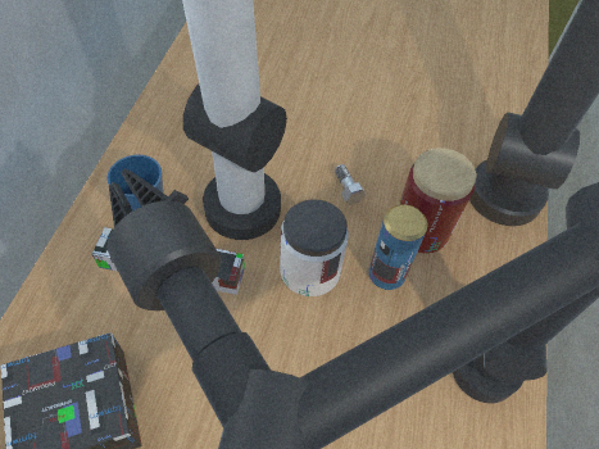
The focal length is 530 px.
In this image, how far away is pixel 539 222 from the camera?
0.808m

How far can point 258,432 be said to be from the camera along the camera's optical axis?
12.94 inches

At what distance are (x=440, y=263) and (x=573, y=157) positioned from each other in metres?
0.222

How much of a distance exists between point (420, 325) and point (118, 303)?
1.542ft

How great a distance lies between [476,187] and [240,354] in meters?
0.550

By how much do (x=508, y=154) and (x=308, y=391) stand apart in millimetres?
499

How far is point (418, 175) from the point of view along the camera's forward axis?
0.669 m

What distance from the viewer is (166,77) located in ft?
3.147

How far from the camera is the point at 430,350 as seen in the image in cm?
35.7

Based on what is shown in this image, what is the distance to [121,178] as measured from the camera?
0.752 meters

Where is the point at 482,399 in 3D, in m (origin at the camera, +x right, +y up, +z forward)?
(0.223, -0.213, 0.636)

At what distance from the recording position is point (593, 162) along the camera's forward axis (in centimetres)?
111.1

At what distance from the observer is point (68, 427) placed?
55.2 cm

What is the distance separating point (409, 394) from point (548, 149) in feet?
1.532

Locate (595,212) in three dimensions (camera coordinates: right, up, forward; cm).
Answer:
(22.6, 0.9, 40.4)

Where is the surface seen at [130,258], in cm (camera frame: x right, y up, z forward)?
(-12.9, -2.6, 40.5)

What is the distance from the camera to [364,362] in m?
0.355
